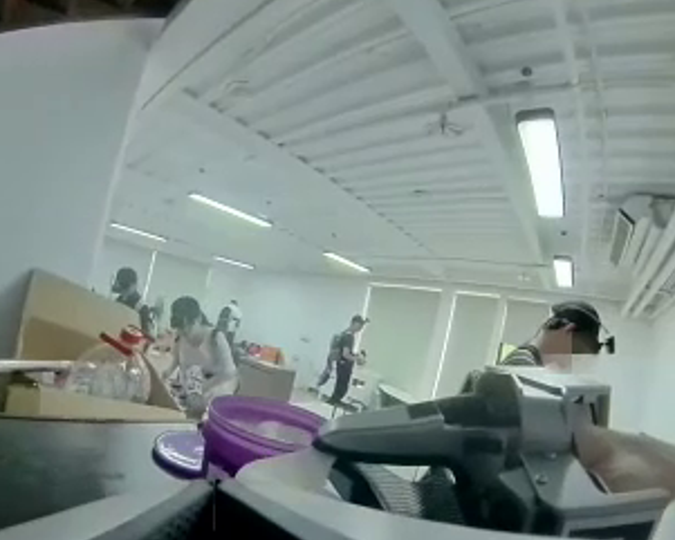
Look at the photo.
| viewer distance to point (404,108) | 2.3 m |
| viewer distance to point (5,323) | 0.9 m |
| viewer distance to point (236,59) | 1.9 m |
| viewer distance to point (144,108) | 2.0 m |
